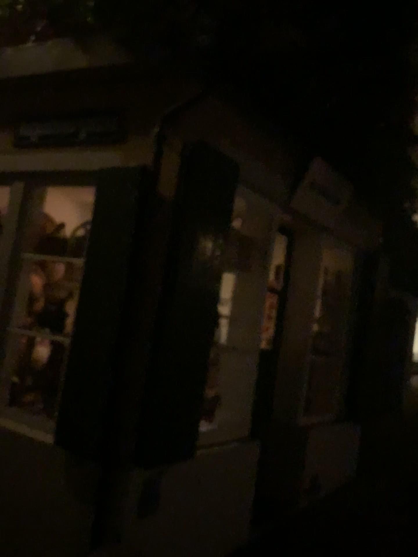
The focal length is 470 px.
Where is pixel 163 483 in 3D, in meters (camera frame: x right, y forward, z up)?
(-0.24, 2.54, -1.13)

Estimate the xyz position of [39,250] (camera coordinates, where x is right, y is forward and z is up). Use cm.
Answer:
(-108, 302, 14)

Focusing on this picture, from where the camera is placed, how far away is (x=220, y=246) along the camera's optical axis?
2.68 m

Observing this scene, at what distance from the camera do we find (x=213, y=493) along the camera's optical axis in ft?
9.54

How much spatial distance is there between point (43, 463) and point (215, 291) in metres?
1.34

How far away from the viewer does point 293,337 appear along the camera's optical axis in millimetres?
4090

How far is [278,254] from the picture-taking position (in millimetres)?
3867

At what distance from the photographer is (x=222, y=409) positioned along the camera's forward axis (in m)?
3.44

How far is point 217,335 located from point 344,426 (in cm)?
187

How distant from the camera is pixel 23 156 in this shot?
3.07 meters

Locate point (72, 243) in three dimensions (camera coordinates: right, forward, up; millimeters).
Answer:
(-863, 2998, 182)

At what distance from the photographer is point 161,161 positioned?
2502 mm

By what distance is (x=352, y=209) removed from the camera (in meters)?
4.31

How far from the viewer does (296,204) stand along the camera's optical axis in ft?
11.8
